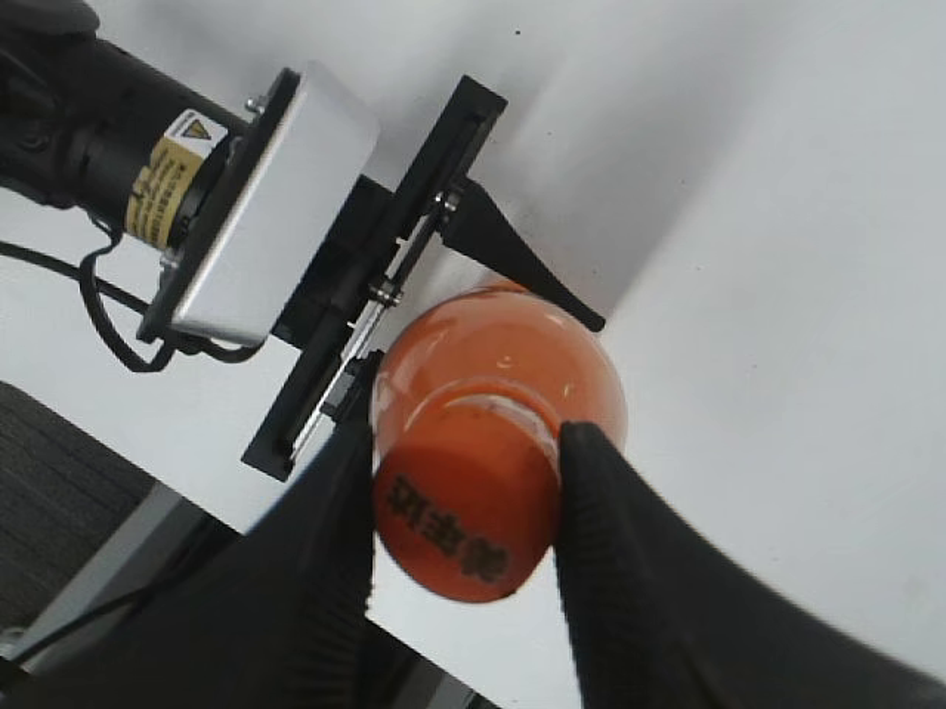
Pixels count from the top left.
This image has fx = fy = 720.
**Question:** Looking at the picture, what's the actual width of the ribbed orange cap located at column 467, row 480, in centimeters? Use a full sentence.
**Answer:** The true width of the ribbed orange cap located at column 467, row 480 is 2.7 centimeters.

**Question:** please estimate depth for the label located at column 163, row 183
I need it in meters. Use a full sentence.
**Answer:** The label located at column 163, row 183 is at a depth of 0.231 meters.

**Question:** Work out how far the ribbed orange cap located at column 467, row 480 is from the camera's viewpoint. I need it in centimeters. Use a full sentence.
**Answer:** The depth of the ribbed orange cap located at column 467, row 480 is 10.3 centimeters.

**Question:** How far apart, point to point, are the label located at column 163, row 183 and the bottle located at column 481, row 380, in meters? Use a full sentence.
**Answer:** A straight line from the label located at column 163, row 183 to the bottle located at column 481, row 380 would be 0.153 meters long.

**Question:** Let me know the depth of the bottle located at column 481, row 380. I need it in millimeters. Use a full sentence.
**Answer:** Along the camera's viewing axis, the bottle located at column 481, row 380 is 129 millimeters out.

